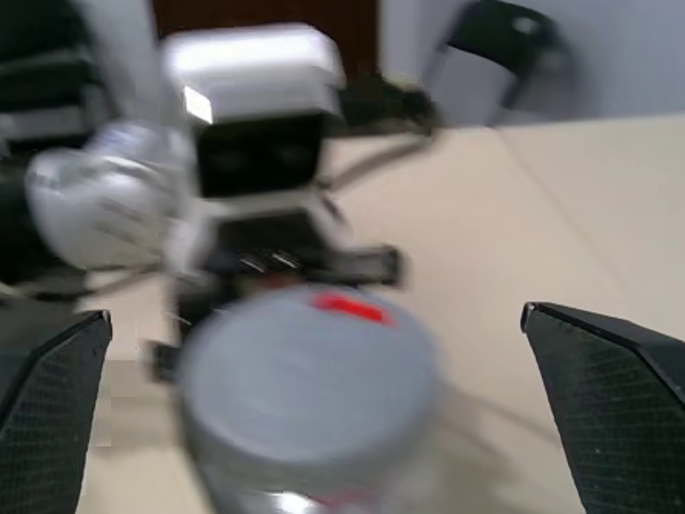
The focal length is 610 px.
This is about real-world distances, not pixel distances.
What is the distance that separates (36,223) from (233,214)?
11.2 centimetres

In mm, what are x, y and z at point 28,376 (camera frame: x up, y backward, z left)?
(-14, -67, 37)

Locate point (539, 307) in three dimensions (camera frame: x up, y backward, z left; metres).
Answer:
(-0.008, -0.105, -0.033)

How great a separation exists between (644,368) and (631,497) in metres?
0.02

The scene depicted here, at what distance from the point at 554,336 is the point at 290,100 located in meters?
0.10

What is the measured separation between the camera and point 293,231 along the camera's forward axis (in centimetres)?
19.9

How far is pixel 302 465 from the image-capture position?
0.10 m

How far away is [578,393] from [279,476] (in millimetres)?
50

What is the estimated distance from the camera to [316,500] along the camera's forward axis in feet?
0.34

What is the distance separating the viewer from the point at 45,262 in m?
0.27

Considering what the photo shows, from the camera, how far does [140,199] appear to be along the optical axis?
0.26m

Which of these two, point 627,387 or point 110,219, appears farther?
point 110,219

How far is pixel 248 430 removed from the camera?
0.351 feet

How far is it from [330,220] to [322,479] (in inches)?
4.60

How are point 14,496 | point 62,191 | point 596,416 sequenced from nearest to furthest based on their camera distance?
point 14,496 < point 596,416 < point 62,191

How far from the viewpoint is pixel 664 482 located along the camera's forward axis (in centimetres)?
7.3

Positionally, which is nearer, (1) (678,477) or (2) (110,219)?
(1) (678,477)

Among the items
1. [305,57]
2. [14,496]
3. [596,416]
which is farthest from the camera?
[305,57]

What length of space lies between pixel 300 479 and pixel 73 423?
0.136 ft

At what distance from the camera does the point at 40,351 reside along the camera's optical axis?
0.237 ft

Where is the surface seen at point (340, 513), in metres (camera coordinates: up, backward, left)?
(-0.045, -0.106, 0.000)

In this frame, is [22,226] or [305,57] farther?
[22,226]

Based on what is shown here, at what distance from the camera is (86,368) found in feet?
0.28
